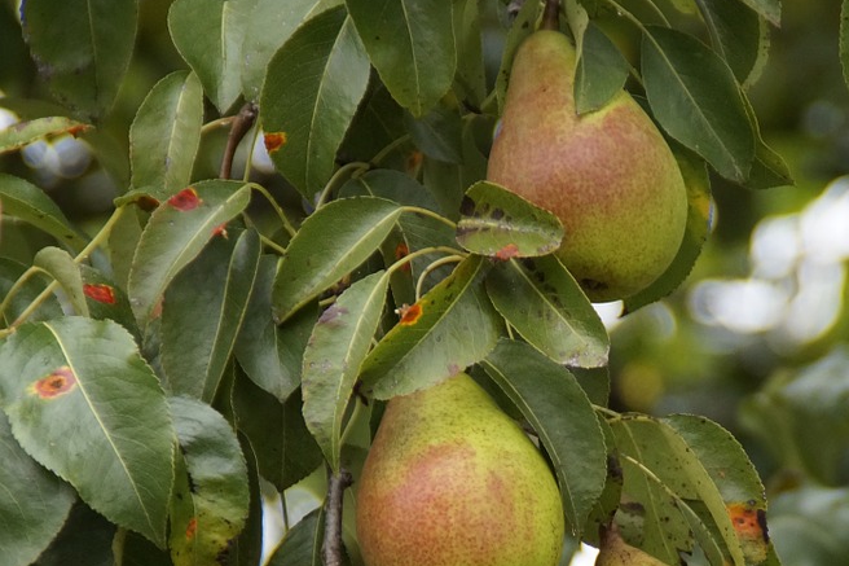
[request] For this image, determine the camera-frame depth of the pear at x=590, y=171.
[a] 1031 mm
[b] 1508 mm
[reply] a
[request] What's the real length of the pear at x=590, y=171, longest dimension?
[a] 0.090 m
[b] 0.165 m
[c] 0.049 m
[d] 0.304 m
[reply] a
